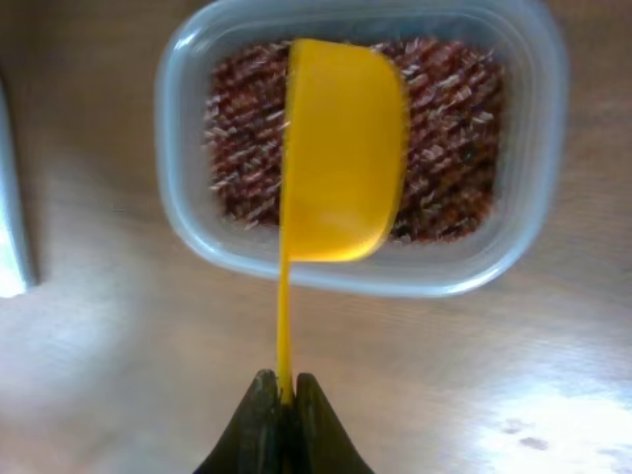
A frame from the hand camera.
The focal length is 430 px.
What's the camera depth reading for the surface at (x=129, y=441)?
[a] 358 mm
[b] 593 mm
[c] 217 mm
a
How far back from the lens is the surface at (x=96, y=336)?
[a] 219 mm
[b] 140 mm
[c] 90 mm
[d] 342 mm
d
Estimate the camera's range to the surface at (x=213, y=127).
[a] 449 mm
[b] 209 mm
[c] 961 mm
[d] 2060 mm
b
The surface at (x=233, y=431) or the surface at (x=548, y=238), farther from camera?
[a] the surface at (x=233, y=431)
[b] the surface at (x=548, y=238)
b
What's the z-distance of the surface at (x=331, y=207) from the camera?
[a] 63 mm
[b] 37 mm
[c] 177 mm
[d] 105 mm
d
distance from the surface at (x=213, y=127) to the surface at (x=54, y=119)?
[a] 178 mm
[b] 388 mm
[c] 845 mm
a
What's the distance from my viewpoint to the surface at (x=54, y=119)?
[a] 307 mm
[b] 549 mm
a
